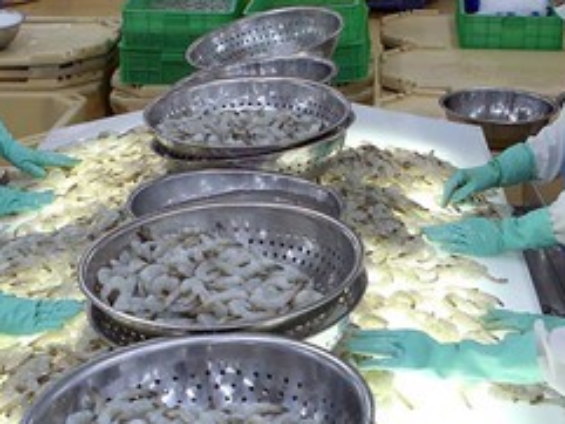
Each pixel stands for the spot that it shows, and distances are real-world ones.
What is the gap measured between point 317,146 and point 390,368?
2.87ft

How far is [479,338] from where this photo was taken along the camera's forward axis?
2614mm

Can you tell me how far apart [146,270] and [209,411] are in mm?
535

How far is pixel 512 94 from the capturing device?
454cm

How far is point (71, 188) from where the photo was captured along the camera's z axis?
3.62 meters

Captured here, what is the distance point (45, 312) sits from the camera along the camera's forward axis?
264 centimetres

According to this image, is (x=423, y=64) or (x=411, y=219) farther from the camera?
(x=423, y=64)

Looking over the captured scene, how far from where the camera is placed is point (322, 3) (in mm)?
4892

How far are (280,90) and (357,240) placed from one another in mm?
1240

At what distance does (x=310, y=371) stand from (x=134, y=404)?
0.32 m

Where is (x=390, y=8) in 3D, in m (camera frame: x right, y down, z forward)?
(0.63, -1.19, 6.98)

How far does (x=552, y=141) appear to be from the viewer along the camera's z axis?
3613 millimetres

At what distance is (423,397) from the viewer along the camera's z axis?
7.86 ft

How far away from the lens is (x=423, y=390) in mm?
2420

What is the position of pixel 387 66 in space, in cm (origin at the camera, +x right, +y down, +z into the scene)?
(44, -61, 498)

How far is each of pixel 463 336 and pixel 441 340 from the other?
2.6 inches

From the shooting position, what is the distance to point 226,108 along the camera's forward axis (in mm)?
3680

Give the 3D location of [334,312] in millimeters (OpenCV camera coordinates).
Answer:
(100, 200, 2303)

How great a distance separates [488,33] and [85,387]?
3.51m
